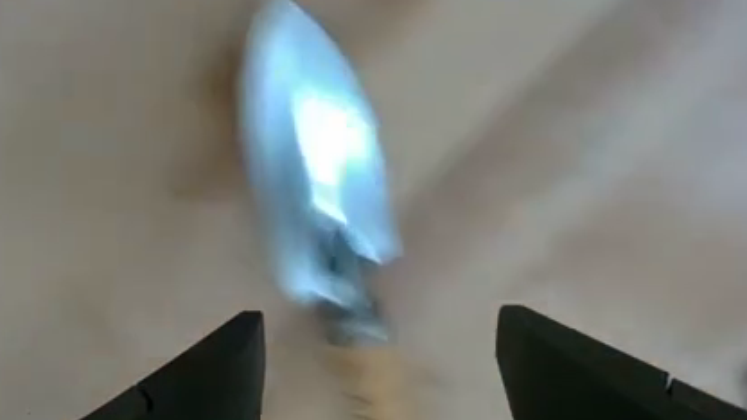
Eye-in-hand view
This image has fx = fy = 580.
If I want the jaws centered on the wooden-handled trowel near 313,167 vertically in the wrist view, how far up or down do I go?
A: up: 2.3 cm
B: down: 2.3 cm
=> A
How far is the wooden-handled trowel near 313,167 displaced sideways from the gripper fingers? Give it in cm.
=> Left: 1.2 cm
